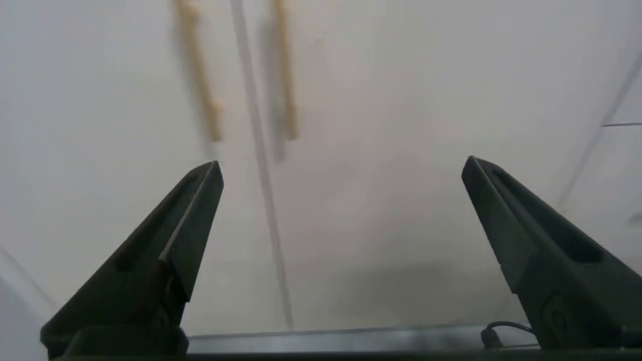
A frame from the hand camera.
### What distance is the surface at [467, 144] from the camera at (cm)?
around 37.1 cm

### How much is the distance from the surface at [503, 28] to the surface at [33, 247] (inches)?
around 25.6 in

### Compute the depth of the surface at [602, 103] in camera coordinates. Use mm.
around 344 mm

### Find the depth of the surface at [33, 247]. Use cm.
around 46.1 cm

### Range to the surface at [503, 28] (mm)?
around 290 mm

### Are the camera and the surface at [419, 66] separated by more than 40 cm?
no

